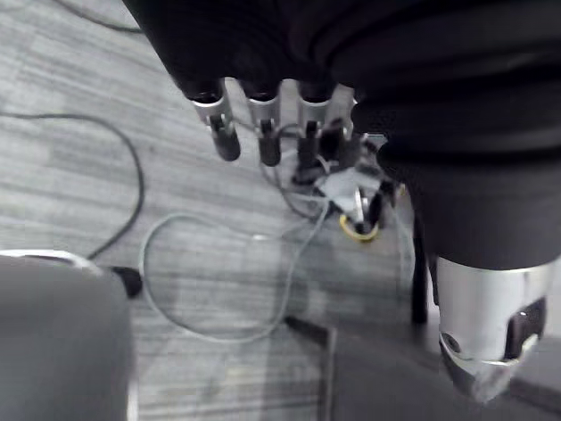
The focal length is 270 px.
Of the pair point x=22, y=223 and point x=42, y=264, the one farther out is point x=22, y=223.
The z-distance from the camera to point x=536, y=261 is 5.9 centimeters.
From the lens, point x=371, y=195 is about 81.0 centimeters away.
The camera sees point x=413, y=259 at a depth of 93.8 centimeters.
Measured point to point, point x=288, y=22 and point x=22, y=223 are 65.3 centimeters apart.
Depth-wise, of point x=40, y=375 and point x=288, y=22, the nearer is point x=288, y=22.
